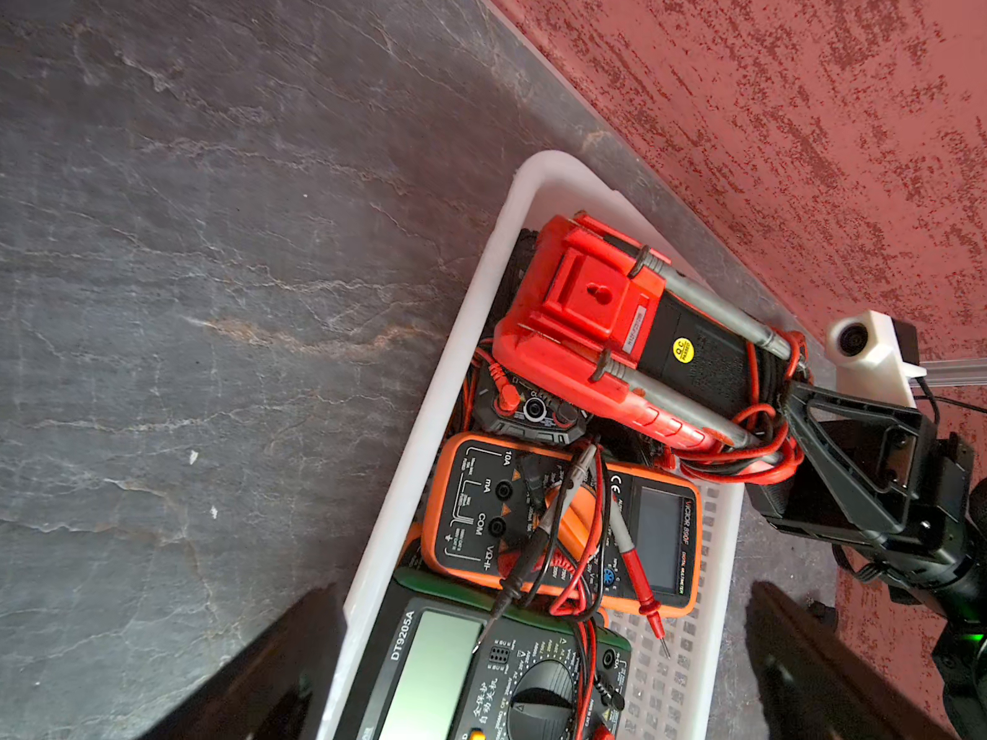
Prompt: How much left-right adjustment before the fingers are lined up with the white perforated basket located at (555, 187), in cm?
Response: Maybe 0.8 cm right.

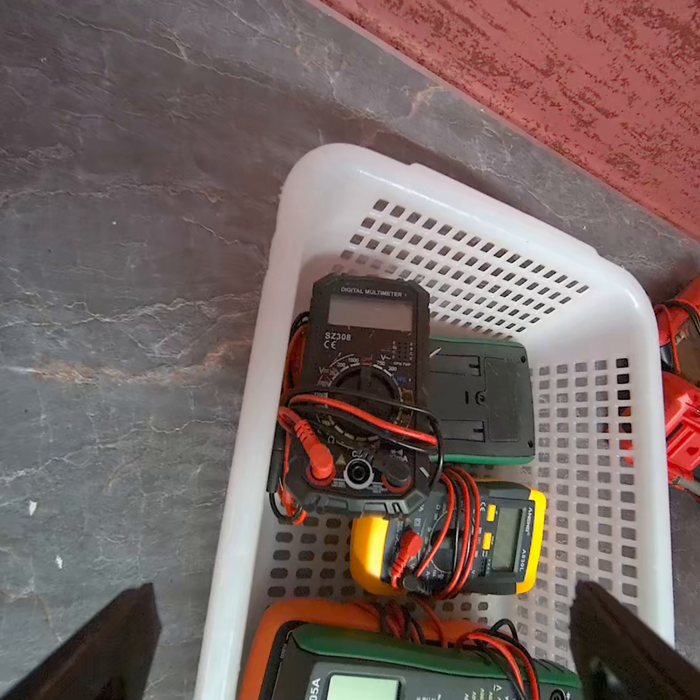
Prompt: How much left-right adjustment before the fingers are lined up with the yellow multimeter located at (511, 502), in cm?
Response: Maybe 10.0 cm right.

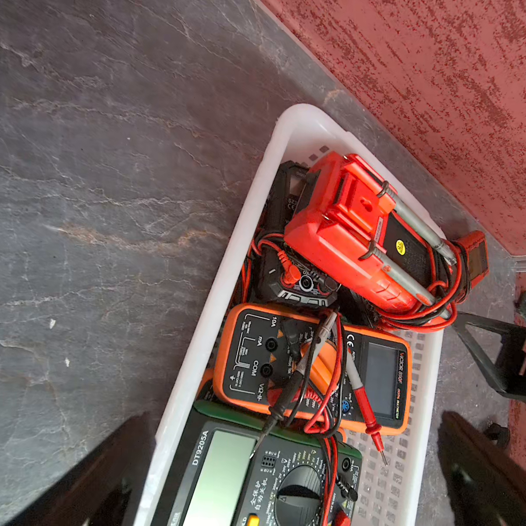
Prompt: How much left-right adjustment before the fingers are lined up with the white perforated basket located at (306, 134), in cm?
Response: Maybe 1.1 cm right.

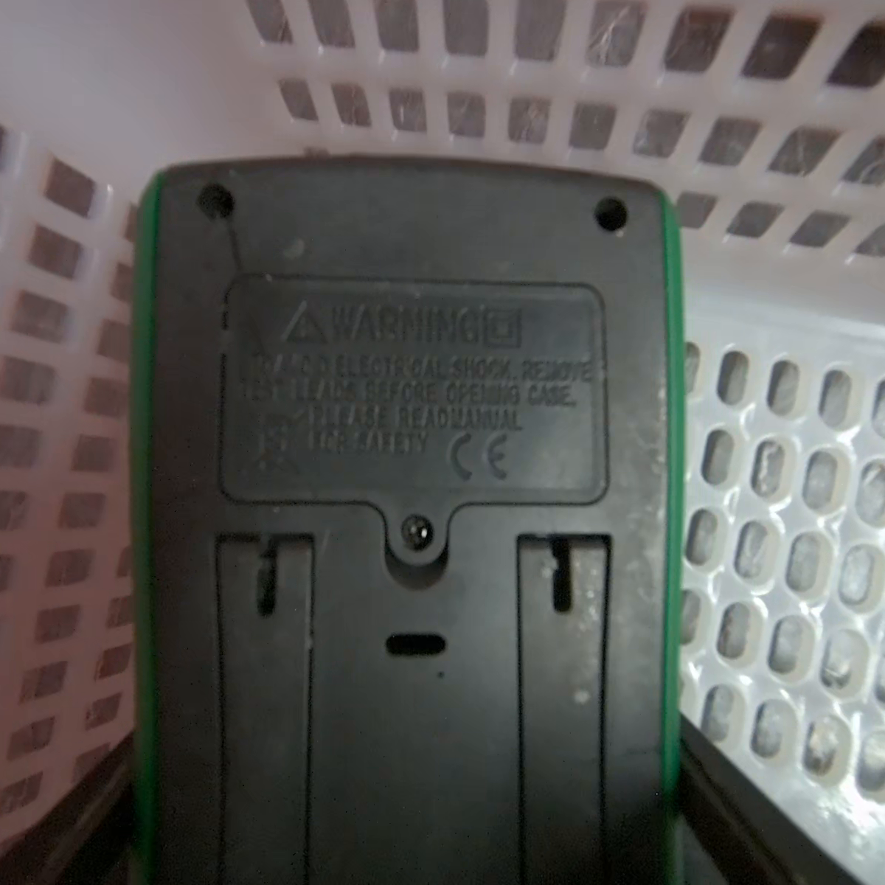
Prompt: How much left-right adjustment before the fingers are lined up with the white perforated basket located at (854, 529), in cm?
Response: Maybe 10.8 cm right.

